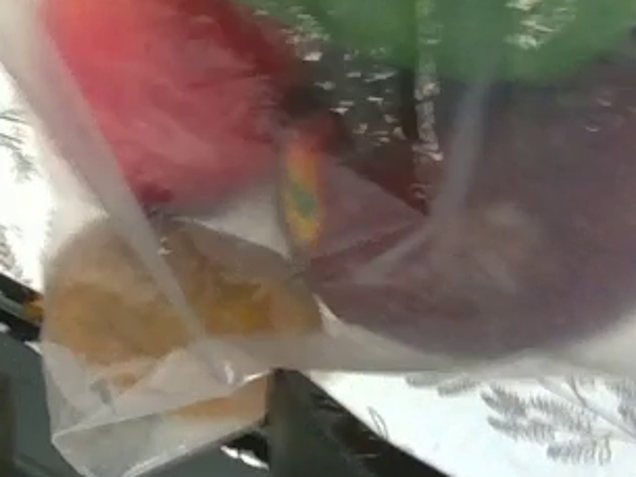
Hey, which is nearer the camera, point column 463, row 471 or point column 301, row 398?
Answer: Point column 301, row 398
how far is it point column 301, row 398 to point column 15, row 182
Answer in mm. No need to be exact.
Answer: About 170 millimeters
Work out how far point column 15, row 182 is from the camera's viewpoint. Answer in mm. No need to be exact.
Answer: About 274 millimeters
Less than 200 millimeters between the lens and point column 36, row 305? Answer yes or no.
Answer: No
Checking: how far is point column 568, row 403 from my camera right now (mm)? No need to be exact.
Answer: About 268 millimeters
